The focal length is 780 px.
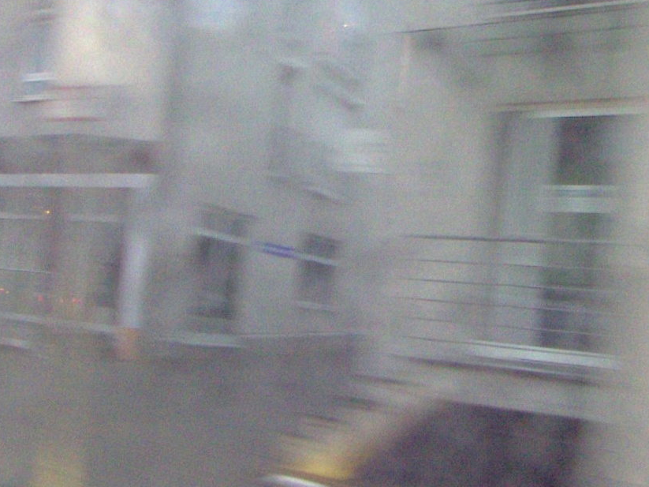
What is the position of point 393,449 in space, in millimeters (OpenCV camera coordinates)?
(665, 1924, 7384)

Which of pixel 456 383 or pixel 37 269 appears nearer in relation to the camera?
pixel 456 383

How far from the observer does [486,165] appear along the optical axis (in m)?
7.87

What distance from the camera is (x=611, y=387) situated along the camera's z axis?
17.4ft

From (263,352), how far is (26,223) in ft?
16.8

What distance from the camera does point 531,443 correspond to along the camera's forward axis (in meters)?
7.40

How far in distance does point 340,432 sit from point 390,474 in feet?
4.73

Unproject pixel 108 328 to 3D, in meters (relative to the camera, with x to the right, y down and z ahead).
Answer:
(-3.78, 1.46, 13.86)

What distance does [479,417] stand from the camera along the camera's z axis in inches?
296

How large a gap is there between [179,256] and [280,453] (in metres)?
7.64

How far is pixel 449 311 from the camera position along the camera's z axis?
25.8 feet

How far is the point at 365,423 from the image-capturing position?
20.7ft

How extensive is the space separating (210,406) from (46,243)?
6967mm

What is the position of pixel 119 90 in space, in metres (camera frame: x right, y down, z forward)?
(-1.23, -0.87, 4.94)

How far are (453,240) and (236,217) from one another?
8199 mm

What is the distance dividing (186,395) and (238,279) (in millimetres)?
6022

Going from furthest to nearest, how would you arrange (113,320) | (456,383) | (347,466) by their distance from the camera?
(113,320), (347,466), (456,383)

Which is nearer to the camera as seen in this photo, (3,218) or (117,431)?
(117,431)

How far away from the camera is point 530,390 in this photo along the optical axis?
563 centimetres

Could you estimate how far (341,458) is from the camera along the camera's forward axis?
6.54 m

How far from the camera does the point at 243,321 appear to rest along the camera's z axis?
1578cm

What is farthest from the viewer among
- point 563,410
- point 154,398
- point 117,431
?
point 154,398

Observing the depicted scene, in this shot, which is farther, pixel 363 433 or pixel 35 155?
pixel 35 155
